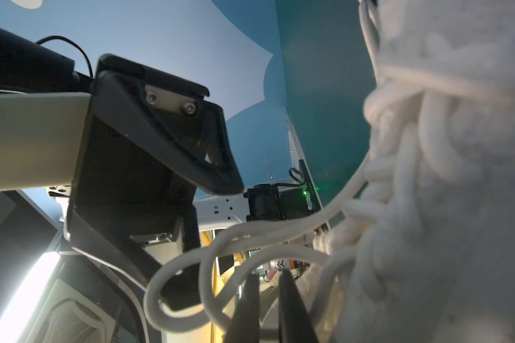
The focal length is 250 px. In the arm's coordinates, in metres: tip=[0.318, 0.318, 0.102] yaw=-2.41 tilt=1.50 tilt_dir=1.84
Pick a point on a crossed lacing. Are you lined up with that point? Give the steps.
Crossed lacing: pixel (499, 72)
Going straight down, the gripper lands at: (263, 284)
Offset right in the image ≈ -0.055 m, after correcting for the viewing angle (in raw pixels, the point is right of the landing spot)
Offset up in the image ≈ 0.054 m
Image right, in the arm's axes = (cos(yaw), sin(yaw)) = (cos(-2.41), sin(-2.41)) = (-0.744, -0.668)
Image up, in the arm's axes = (-sin(yaw), cos(yaw)) = (0.668, -0.744)
Move = offset right × image right + offset up × image up = -0.055 × (-0.744, -0.668) + 0.054 × (0.668, -0.744) = (0.077, -0.003) m
New position = tip + move = (0.318, 0.318) + (0.077, -0.003) = (0.395, 0.315) m
Distance to move = √(0.077² + (-0.003)²) = 0.077 m
Lined up (within 0.02 m)? 0.077 ≥ 0.02, so no
